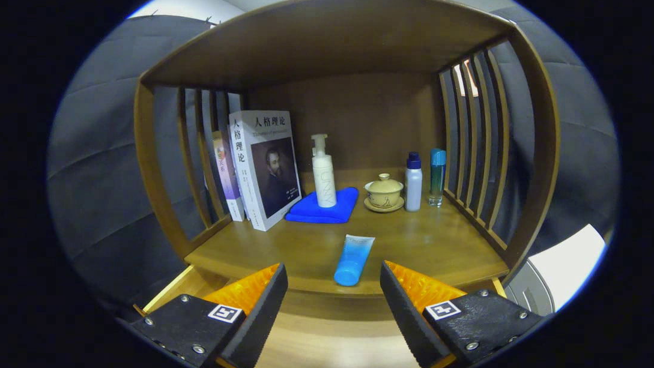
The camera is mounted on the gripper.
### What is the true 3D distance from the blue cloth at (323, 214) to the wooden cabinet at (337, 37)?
35.8 cm.

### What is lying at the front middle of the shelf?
It is a blue squeeze tube.

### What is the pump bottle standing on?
a folded blue cloth

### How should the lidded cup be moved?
gently, keeping it level

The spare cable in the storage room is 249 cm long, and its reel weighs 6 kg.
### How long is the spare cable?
249 cm

